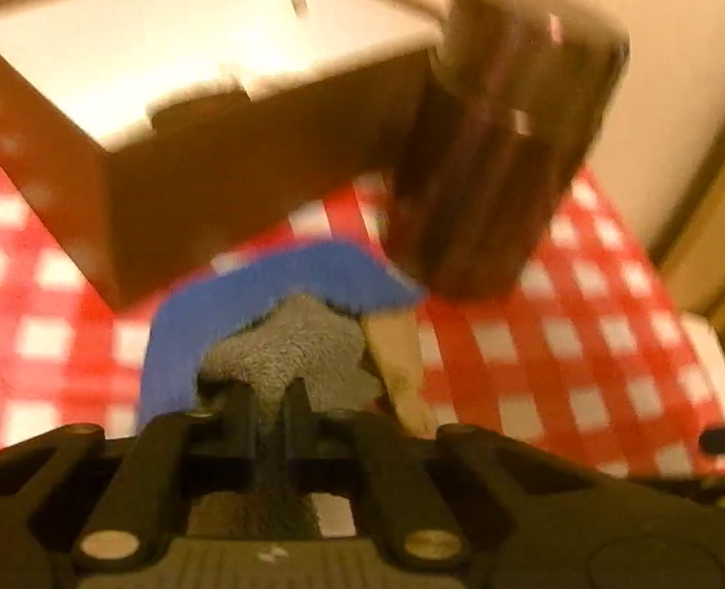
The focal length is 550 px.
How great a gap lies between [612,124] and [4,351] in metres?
0.832

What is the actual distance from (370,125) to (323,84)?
8.2 centimetres

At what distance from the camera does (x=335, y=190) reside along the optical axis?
406 mm

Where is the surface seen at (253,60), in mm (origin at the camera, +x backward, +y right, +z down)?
(-530, -108, -243)

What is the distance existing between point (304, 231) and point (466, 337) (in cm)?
13.2

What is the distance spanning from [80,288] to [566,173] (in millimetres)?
297

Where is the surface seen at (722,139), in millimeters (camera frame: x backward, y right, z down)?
(-821, 666, -260)

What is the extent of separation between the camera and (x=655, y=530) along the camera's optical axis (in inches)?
2.45

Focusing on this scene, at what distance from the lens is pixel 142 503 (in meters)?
0.067

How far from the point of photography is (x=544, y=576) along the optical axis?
0.056 meters

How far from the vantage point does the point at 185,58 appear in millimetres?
501

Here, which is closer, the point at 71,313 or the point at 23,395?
the point at 23,395

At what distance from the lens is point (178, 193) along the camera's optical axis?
0.879 ft

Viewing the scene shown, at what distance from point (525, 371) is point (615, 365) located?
0.259 ft

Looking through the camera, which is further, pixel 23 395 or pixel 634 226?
pixel 634 226

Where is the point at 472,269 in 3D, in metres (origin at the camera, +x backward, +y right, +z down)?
(-0.346, 0.070, -0.015)

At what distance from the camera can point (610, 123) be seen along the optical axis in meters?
0.769

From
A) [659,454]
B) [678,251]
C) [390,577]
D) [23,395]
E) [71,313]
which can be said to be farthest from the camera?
[678,251]

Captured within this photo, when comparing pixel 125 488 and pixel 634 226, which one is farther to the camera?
pixel 634 226

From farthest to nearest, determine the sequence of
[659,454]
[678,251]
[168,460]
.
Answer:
[678,251]
[659,454]
[168,460]

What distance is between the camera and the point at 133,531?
0.197ft

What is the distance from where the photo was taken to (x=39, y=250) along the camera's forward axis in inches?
12.25

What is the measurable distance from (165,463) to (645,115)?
0.897 m
